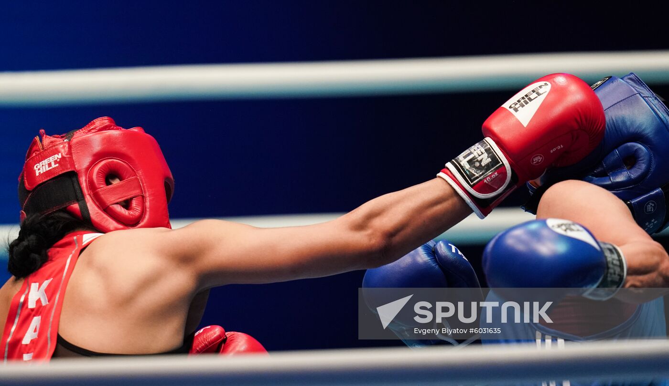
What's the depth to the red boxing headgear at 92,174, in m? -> 1.830 m
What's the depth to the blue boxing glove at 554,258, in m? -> 1.457 m
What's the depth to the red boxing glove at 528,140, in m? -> 1.674 m
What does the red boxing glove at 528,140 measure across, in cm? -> 12.8 cm
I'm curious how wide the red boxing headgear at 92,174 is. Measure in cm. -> 19.9 cm
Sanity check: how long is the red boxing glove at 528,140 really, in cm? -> 28.0 cm
